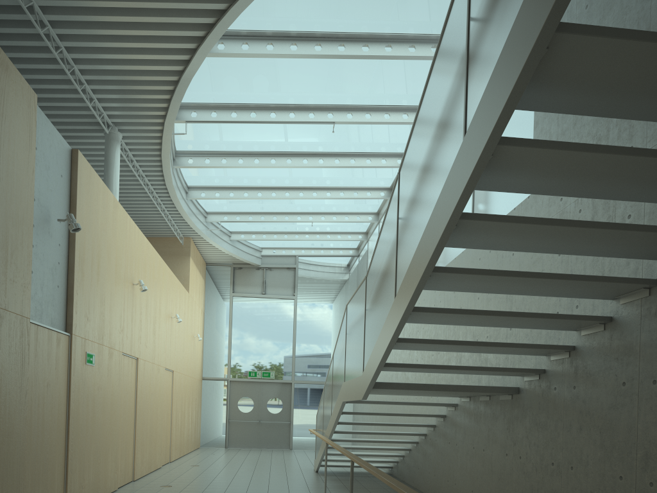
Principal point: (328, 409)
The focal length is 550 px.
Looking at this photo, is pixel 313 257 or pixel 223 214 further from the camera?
pixel 313 257

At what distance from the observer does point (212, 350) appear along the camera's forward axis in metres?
16.8

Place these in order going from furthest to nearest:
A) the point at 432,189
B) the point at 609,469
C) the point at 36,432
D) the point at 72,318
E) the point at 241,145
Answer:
1. the point at 241,145
2. the point at 72,318
3. the point at 36,432
4. the point at 609,469
5. the point at 432,189

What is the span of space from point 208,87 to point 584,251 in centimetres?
667

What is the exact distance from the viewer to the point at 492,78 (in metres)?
2.25

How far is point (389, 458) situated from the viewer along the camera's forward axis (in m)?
11.5

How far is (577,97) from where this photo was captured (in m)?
2.27

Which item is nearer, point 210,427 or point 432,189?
point 432,189

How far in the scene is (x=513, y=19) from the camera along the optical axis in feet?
6.88

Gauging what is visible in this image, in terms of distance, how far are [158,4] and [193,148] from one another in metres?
4.47

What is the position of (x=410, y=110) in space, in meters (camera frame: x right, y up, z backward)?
(1.31, 4.76, -8.68)

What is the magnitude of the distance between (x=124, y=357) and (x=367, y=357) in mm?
4611

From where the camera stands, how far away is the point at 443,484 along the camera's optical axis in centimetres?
780

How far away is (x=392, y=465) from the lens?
36.5ft

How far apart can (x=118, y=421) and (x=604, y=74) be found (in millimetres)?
7319

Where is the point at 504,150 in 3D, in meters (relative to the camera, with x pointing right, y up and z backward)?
(0.78, 1.15, -2.42)

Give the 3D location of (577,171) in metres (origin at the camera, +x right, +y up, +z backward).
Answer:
(1.19, 1.14, -2.61)

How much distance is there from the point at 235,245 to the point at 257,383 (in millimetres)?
4144

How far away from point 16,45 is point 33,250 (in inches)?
109

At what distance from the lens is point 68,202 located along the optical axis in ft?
19.9

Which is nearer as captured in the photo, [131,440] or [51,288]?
[51,288]

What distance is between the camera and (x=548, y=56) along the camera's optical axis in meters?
2.01

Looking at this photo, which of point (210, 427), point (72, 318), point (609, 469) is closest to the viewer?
point (609, 469)
